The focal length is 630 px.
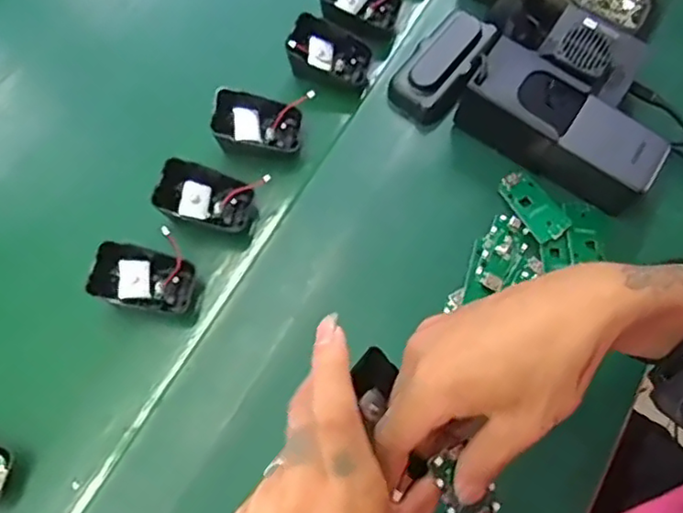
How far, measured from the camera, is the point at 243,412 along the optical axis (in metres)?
0.438

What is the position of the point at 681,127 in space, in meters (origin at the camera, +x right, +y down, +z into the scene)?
(0.283, -0.108, 0.503)

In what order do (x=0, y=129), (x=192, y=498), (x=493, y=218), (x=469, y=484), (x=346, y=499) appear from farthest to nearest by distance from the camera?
(x=0, y=129)
(x=493, y=218)
(x=192, y=498)
(x=469, y=484)
(x=346, y=499)

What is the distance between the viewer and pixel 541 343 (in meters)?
0.279

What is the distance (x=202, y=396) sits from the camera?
444 millimetres

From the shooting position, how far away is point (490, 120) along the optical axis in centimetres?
48.8

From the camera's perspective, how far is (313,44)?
1.761 feet

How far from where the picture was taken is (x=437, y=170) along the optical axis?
0.509m

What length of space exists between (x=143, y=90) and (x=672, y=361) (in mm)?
503

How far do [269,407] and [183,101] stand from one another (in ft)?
1.024

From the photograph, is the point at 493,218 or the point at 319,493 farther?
the point at 493,218

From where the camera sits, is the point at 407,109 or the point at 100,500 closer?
the point at 100,500

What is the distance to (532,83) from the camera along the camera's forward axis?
18.57 inches

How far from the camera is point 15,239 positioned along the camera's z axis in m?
0.584

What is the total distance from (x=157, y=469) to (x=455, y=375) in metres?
0.245

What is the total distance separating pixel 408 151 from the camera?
518mm

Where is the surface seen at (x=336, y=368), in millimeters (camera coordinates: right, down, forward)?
(-2, 50, 276)

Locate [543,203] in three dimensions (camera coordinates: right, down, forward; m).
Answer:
(0.161, -0.043, 0.489)

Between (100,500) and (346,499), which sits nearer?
(346,499)

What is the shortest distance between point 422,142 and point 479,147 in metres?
0.048

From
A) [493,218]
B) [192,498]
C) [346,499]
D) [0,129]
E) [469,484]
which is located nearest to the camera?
[346,499]

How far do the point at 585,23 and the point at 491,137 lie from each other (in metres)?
0.118

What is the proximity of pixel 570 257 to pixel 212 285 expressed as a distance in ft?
0.917
